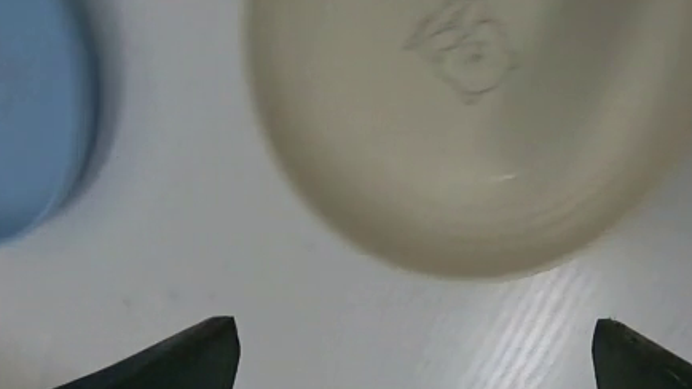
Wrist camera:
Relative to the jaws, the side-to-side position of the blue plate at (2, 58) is 25 cm to the left.
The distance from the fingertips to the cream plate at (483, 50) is 16 cm.
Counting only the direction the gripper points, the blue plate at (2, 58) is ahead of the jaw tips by 24 cm.
